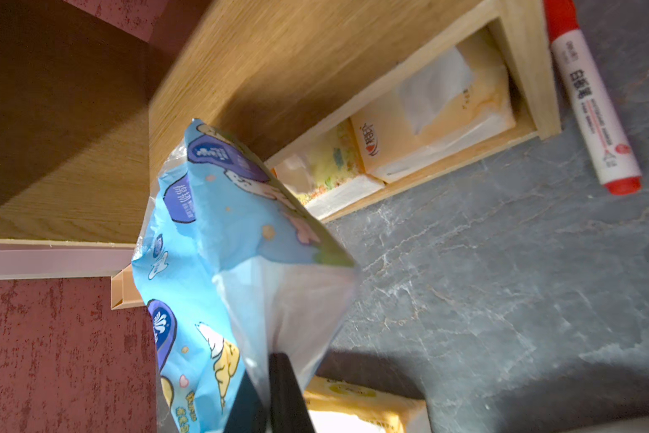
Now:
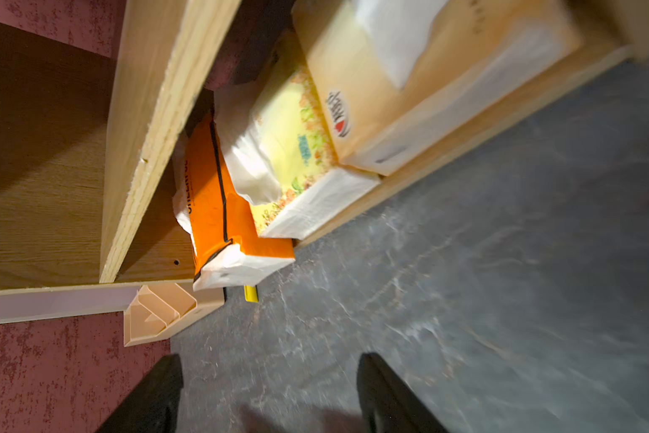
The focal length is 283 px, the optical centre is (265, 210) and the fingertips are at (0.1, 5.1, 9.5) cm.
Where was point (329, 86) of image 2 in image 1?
[364, 119]
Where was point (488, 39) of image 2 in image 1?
[470, 114]
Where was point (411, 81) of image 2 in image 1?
[423, 130]
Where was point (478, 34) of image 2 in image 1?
[464, 110]
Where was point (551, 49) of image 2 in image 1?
[502, 126]
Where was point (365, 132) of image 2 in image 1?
[389, 156]
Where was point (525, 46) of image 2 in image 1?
[491, 122]
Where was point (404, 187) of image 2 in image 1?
[398, 192]
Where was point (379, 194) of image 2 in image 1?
[380, 195]
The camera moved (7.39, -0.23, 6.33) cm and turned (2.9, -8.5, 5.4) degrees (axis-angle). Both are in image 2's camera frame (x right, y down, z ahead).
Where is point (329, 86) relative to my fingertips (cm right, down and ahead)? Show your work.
In image 1: (364, 119)
Lens distortion: small
Corrected for the turn = (364, 119) rotated by (-2.9, 8.5, -5.4) degrees = (403, 118)
Parallax in x = 403 - 329 = 74 px
Pixels from centre = 403 - 265 = 138 px
Depth = (focal length * move right - pixels from centre * move ahead) / parallax = (283 * 7.39 - 138 * 6.33) / 74 = (2091.37 - 873.54) / 74 = 1217.83 / 74 = 16.5 cm
Right of the camera ~ 3.7 cm
Down from the camera ~ -6.7 cm
Offset = (right, down, depth) - fingertips = (3.7, -6.7, 16.5) - (0.1, 5.1, 9.5) = (3.6, -11.8, 7.0) cm
Between the fingers? no
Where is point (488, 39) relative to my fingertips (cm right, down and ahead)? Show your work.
In image 1: (470, 114)
Lens distortion: small
Corrected for the turn = (470, 114) rotated by (-2.9, 8.5, -5.4) degrees = (526, 96)
Parallax in y = 96 - 39 = 57 px
Pixels from centre = 96 - 210 = -114 px
Depth = (focal length * move down - pixels from centre * move ahead) / parallax = (283 * (-0.23) - (-114) * 6.33) / 57 = (-65.09 - (-721.62)) / 57 = 656.53 / 57 = 11.5 cm
Right of the camera ~ 9.1 cm
Down from the camera ~ -6.5 cm
Offset = (right, down, depth) - fingertips = (9.1, -6.5, 11.5) - (0.1, 5.1, 9.5) = (9.0, -11.6, 2.0) cm
Between the fingers? no
